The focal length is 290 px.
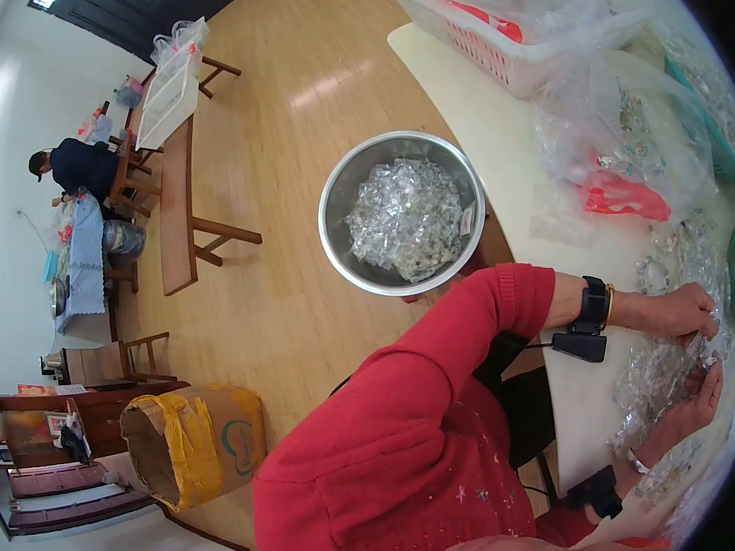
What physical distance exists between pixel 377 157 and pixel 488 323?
1.867 ft

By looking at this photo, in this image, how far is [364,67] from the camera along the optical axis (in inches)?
54.52

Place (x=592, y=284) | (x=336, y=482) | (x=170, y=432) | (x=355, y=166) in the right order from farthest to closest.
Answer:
(x=170, y=432)
(x=355, y=166)
(x=592, y=284)
(x=336, y=482)

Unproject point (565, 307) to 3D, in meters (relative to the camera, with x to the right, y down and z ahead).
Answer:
(0.208, 0.033, 0.249)

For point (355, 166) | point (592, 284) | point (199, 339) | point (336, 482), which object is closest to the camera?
point (336, 482)

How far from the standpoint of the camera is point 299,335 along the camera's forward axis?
1346 millimetres

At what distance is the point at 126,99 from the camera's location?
276.8 cm

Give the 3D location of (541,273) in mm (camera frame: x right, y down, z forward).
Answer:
(184, -2, 264)

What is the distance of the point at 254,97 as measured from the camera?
175.7cm

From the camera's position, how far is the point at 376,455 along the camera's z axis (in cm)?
14.7

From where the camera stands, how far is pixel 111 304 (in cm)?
207.7

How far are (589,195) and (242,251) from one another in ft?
5.25

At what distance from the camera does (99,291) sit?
57.52 inches

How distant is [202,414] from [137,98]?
5429 millimetres

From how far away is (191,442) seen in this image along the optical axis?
0.86 m

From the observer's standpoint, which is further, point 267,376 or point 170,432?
point 267,376

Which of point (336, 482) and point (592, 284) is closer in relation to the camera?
point (336, 482)

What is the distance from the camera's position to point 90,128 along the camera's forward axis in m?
1.53

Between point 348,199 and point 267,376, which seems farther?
point 267,376

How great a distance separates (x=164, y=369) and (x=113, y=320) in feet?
3.77

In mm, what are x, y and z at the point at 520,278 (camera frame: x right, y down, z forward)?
(159, 3, 268)

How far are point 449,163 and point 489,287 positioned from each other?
471mm

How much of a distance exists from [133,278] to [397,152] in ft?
8.75
